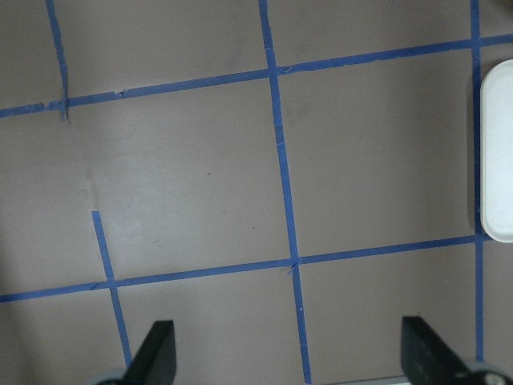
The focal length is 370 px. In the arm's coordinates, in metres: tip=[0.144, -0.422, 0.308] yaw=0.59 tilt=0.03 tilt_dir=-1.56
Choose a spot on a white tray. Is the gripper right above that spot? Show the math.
White tray: at (498, 83)
Where the gripper would land: (272, 203)
Error right in the picture ~ 0.268 m
Error up in the picture ~ 0.140 m
Picture right, in the arm's axes = (cos(yaw), sin(yaw)) = (cos(0.59), sin(0.59)) = (0.831, 0.556)
Picture up, in the arm's axes = (-sin(yaw), cos(yaw)) = (-0.556, 0.831)
Move = error right * picture right + error up * picture up = 0.268 * (0.831, 0.556) + 0.140 * (-0.556, 0.831) = (0.145, 0.265) m
New position = tip + move = (0.144, -0.422) + (0.145, 0.265) = (0.289, -0.157) m
Distance to move = sqrt(0.145**2 + 0.265**2) = 0.302 m
Lined up (within 0.02 m)? 0.302 >= 0.02, so no
